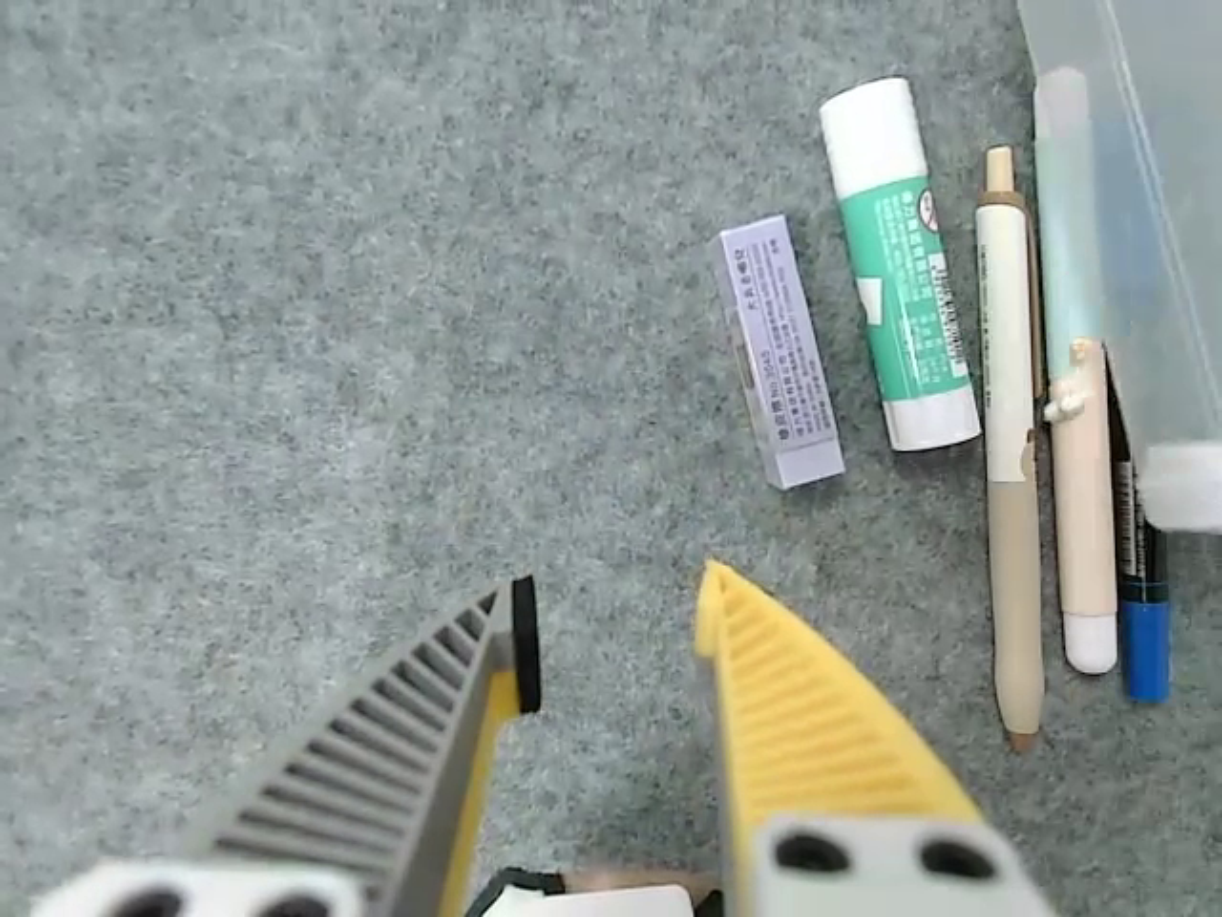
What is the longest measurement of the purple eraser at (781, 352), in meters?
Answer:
0.058 meters
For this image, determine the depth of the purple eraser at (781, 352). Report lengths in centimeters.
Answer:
19.1 centimeters
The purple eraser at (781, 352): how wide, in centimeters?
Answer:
1.7 centimeters
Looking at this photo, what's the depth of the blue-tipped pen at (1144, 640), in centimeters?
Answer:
20.8 centimeters
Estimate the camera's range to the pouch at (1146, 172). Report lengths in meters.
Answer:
0.204 meters
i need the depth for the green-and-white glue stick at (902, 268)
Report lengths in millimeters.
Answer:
188 millimeters
